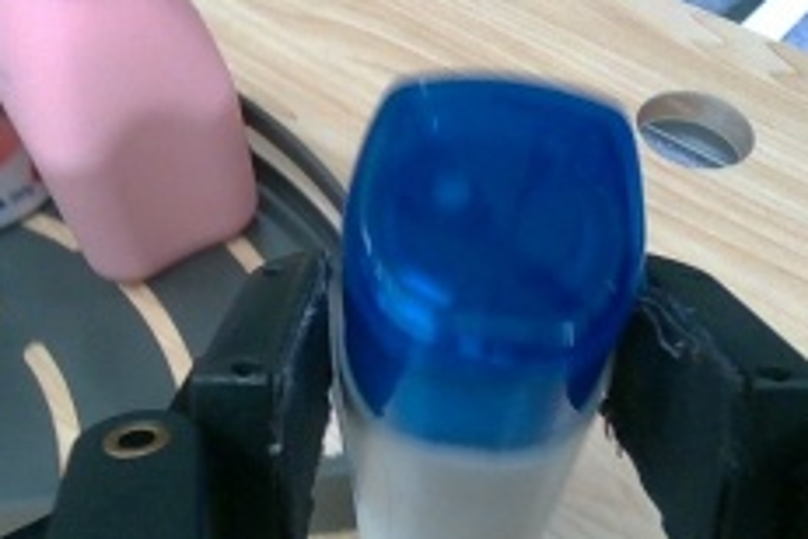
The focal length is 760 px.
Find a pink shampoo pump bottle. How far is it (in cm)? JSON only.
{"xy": [113, 82], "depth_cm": 21.4}
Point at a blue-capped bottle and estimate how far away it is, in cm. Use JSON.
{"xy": [515, 365], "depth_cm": 7.9}
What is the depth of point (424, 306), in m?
0.080
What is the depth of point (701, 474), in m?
0.079
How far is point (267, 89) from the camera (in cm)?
34.7
